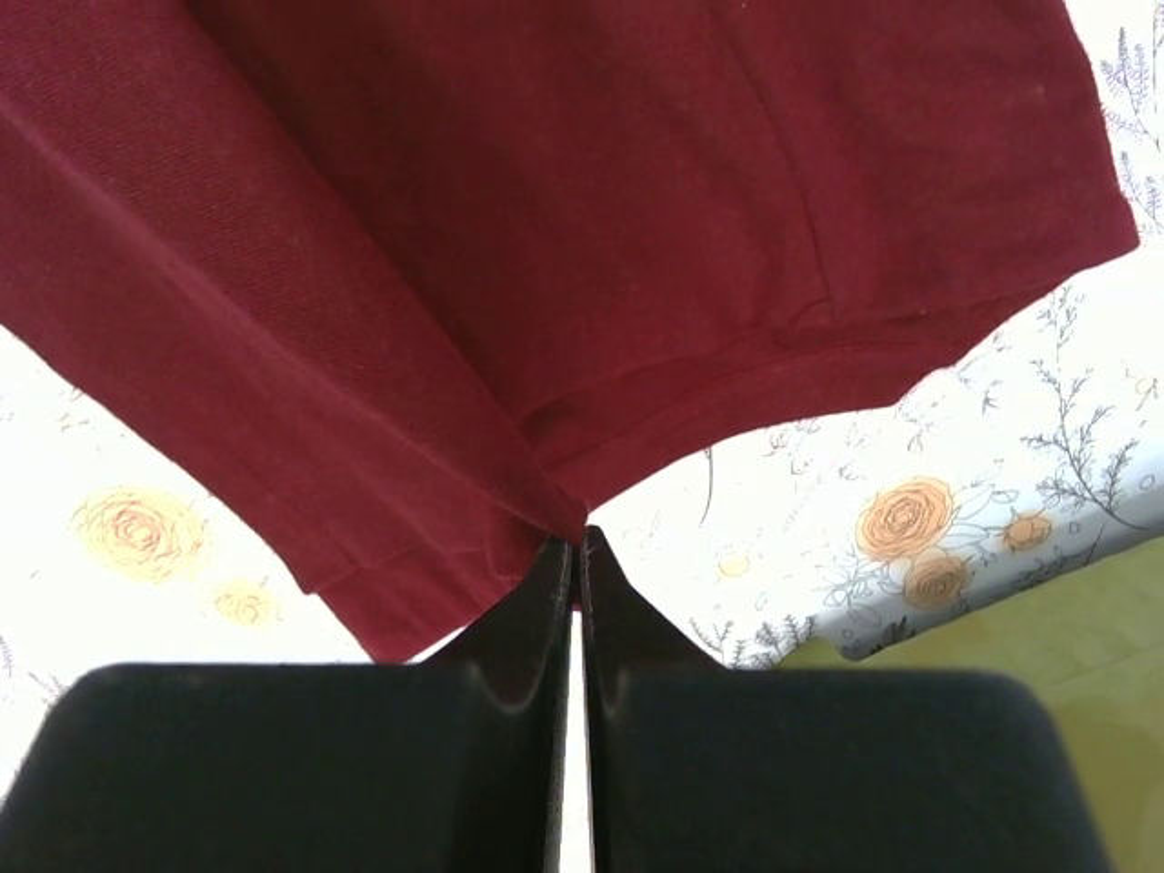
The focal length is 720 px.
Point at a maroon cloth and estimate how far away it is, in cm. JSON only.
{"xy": [422, 268], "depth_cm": 19.4}
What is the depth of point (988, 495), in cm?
26.4
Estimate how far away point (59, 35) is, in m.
0.126
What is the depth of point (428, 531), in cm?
22.3
